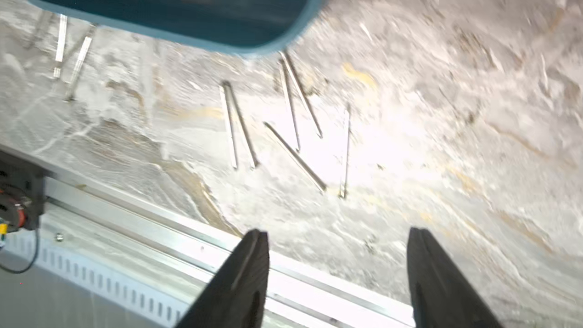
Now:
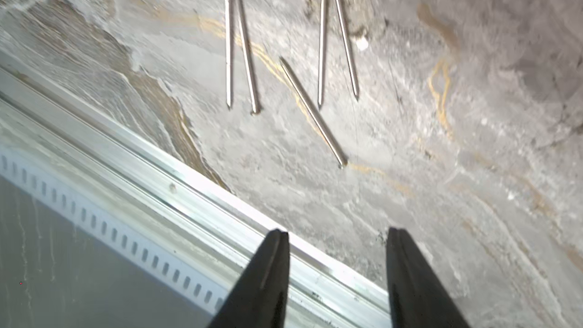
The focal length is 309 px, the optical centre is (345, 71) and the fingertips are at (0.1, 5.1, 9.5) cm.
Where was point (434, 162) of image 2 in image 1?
[386, 172]
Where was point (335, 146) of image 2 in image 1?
[315, 178]
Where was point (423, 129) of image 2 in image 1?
[371, 149]
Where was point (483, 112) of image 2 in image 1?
[405, 125]
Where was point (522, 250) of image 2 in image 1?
[470, 225]
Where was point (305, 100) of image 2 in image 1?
[287, 149]
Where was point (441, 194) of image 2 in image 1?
[399, 196]
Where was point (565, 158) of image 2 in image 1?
[469, 144]
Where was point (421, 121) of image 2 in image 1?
[368, 143]
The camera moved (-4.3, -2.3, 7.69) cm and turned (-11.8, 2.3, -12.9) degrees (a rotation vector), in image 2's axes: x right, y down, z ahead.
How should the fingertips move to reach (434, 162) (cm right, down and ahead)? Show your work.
Match in image 1: (386, 172)
Lens distortion: small
Without the rotation = (386, 172) rotated by (11.8, -2.3, 12.9) degrees = (356, 110)
Disparity in x = 356 - 434 = -78 px
Pixels from centre = 356 - 345 = 11 px
Depth = (focal length * move right - pixels from centre * move ahead) / disparity = (309 * (-4.3) - 11 * 7.69) / (-78) = (-1328.7 - 84.59) / (-78) = -1413.29 / (-78) = 18.1 cm
Right of the camera ~ 5.2 cm
Down from the camera ~ 5.0 cm
Offset = (right, down, depth) - fingertips = (5.2, 5.0, 18.1) - (0.1, 5.1, 9.5) = (5.1, -0.1, 8.6) cm
Would the fingertips close on that exact spot? no
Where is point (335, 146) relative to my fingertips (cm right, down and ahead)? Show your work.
Match in image 1: (315, 178)
Lens distortion: small
Without the rotation = (315, 178) rotated by (11.8, -2.3, 12.9) degrees = (289, 101)
Disparity in x = 289 - 335 = -46 px
Pixels from centre = 289 - 345 = -56 px
Depth = (focal length * move right - pixels from centre * move ahead) / disparity = (309 * (-4.3) - (-56) * 7.69) / (-46) = (-1328.7 - (-430.64)) / (-46) = -898.06 / (-46) = 19.5 cm
Right of the camera ~ -0.6 cm
Down from the camera ~ 4.4 cm
Offset = (right, down, depth) - fingertips = (-0.6, 4.4, 19.5) - (0.1, 5.1, 9.5) = (-0.7, -0.7, 10.0) cm
Would the fingertips close on that exact spot? no
